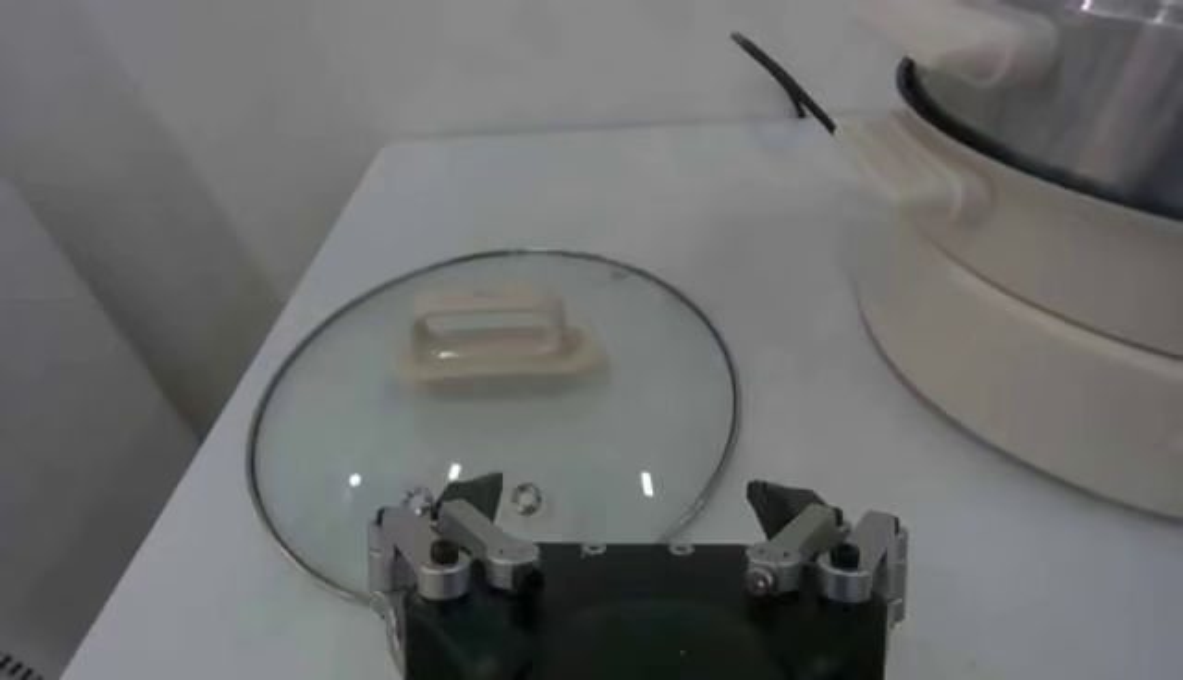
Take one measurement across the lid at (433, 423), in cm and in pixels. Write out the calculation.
Actual size: about 27.0 cm
Endpoints: (249, 459), (731, 365)
Apparent size = sqrt((731 - 249)^2 + (459 - 365)^2) = 491 px
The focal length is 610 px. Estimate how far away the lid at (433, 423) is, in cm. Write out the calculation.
Distance = focal length * actual size / apparent size = 610 * 27.0 / 491 = 33.5 cm
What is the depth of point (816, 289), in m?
0.412
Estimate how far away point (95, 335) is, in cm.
55.0
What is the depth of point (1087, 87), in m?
0.214
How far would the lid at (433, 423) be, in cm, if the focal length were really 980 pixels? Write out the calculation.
Distance = focal length * actual size / apparent size = 980 * 27.0 / 491 = 53.9 cm
